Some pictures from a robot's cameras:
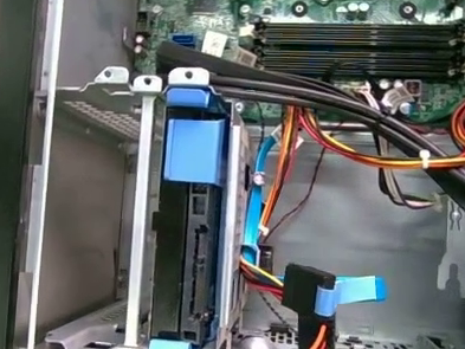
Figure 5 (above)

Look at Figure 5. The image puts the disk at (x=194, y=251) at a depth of 7.8 inches.
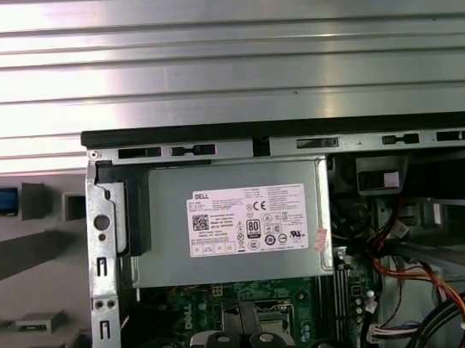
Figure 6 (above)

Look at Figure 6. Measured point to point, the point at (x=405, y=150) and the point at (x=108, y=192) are 7.5 inches apart.
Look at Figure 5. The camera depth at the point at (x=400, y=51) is 13.1 inches.
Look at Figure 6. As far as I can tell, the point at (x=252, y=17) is 15.5 inches from the camera.
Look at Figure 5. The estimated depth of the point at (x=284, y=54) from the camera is 13.3 inches.
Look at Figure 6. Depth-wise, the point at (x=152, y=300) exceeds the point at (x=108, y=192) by 5.6 inches.
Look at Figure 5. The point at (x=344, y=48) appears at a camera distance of 13.3 inches.
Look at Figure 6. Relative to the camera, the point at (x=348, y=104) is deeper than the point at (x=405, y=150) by 6.7 inches.
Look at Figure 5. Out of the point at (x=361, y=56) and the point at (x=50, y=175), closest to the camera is the point at (x=50, y=175).
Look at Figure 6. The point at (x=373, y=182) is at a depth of 9.1 inches.
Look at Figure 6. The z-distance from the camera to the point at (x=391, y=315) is 14.1 inches.
